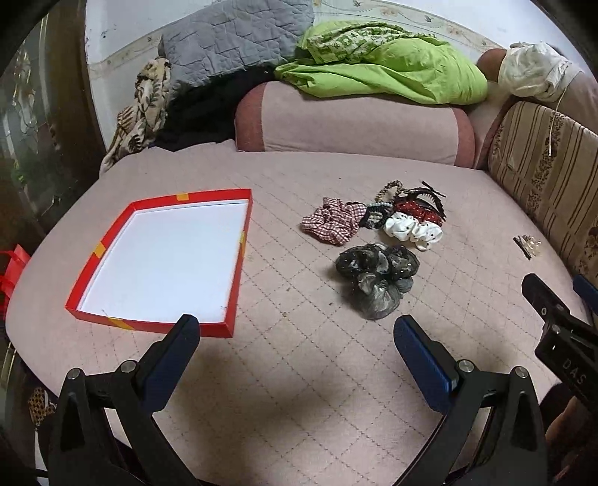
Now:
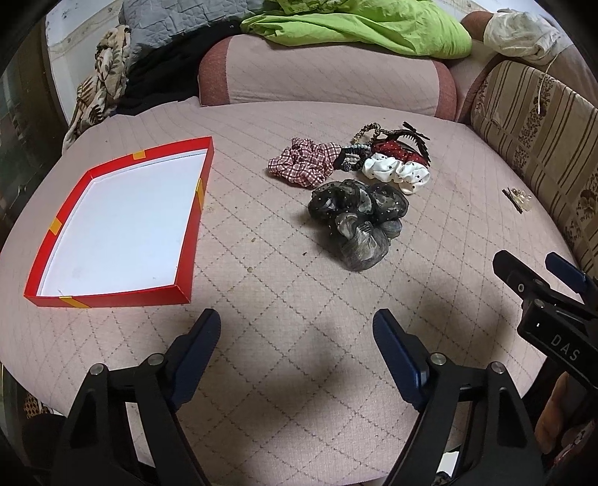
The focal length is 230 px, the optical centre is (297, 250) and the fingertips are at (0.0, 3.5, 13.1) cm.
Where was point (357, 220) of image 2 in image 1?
[376, 279]
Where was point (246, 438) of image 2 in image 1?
[270, 448]
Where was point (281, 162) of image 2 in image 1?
[314, 221]
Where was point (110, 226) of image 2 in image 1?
[157, 261]
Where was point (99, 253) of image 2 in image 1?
[146, 284]
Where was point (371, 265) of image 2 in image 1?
[384, 315]
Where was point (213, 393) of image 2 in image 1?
[247, 411]
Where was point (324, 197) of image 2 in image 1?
[349, 258]
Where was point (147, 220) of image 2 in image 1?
[194, 261]
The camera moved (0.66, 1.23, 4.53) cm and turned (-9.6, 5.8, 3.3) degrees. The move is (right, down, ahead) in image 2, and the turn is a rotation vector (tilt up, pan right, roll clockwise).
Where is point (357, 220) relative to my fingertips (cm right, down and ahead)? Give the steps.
Match in image 1: (376, 279)
Lens distortion: too large to triangulate
Depth by eye ≈ 18.9 cm
Right of the camera ≈ 5.1 cm
Down from the camera ≈ -2.6 cm
Offset = (right, down, depth) − fingertips = (5.1, -2.6, 18.9) − (0.0, 3.5, 13.1) = (5.1, -6.1, 5.8) cm
Between the fingers? no
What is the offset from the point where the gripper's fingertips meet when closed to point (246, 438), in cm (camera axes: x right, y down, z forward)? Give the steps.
Match in image 1: (270, 448)
Lens distortion: too large to triangulate
Depth by eye ≈ 12.0 cm
Right of the camera ≈ -3.6 cm
Down from the camera ≈ 13.4 cm
Offset = (right, down, depth) − fingertips = (-3.6, 13.4, 12.0) − (0.0, 3.5, 13.1) = (-3.6, 9.9, -1.1) cm
Between the fingers? no
